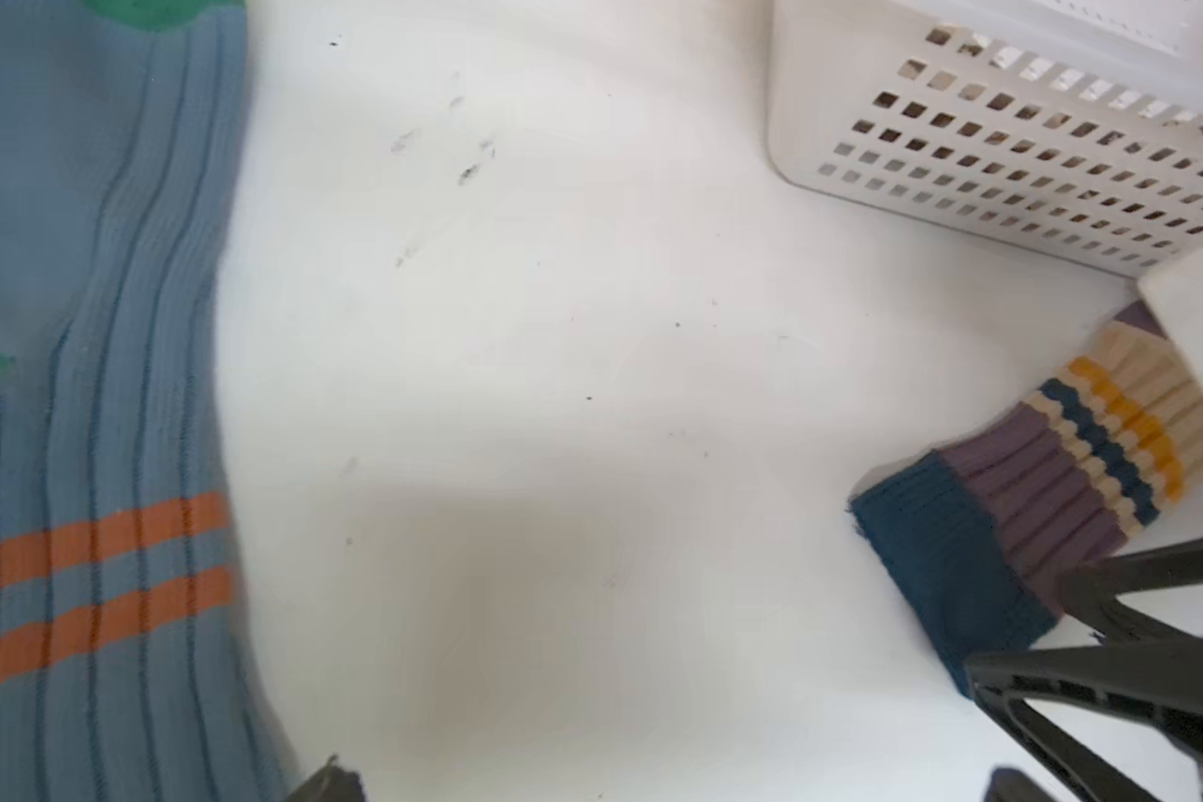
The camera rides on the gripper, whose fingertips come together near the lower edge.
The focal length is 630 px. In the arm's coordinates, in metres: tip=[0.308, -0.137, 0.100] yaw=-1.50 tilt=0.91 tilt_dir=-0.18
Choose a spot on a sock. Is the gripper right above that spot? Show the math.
Sock: pixel (1026, 500)
Going straight down, the gripper lands at: (575, 768)
Offset right in the image ≈ 0.160 m
Offset up in the image ≈ 0.083 m
Image right, in the arm's axes = (cos(yaw), sin(yaw)) = (cos(-1.50), sin(-1.50)) = (0.071, -0.997)
Image up, in the arm's axes = (-sin(yaw), cos(yaw)) = (0.997, 0.071)
Move = offset right × image right + offset up × image up = 0.160 × (0.071, -0.997) + 0.083 × (0.997, 0.071) = (0.094, -0.154) m
New position = tip + move = (0.308, -0.137) + (0.094, -0.154) = (0.402, -0.291) m
Length of the move = √(0.094² + (-0.154)²) = 0.180 m
Lined up (within 0.02 m)? 0.180 ≥ 0.02, so no
